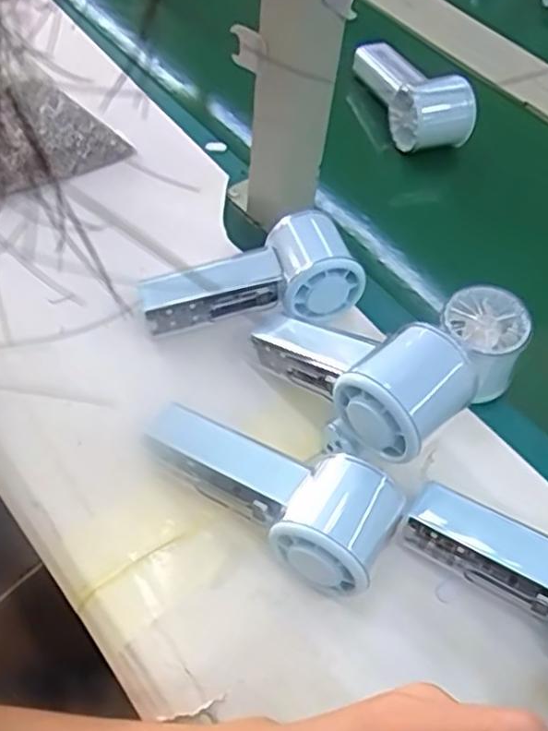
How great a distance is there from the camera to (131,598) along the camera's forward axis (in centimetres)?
35.9

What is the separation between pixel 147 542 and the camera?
1.249 ft

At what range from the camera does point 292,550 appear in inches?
13.97

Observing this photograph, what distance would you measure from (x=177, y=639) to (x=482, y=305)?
0.881ft

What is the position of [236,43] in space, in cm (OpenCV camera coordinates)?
(-2.4, -20.5, 45.3)

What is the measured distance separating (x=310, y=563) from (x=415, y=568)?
0.074m

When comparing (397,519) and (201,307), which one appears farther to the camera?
(201,307)

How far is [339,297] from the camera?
0.475 meters

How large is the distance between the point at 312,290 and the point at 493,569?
0.209 metres

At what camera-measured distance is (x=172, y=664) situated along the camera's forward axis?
34.1 centimetres

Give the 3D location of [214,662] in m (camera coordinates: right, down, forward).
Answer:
(-0.031, 0.153, 0.344)

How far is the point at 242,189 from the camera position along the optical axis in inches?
21.95

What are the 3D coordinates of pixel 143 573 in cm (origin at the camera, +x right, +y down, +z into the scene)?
(-7.2, 11.4, 37.0)

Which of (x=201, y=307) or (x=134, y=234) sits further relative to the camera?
(x=134, y=234)

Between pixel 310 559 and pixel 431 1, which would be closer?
pixel 310 559

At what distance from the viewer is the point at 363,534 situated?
379mm

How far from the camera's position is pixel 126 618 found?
353 mm

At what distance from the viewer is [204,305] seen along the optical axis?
0.466 meters

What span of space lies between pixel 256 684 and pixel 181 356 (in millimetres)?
218

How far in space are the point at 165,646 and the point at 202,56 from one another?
384 mm

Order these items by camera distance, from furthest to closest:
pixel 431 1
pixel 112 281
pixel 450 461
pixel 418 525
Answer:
pixel 431 1
pixel 112 281
pixel 450 461
pixel 418 525

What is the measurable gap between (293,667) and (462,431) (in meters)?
0.191

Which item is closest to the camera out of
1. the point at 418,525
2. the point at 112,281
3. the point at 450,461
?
the point at 418,525
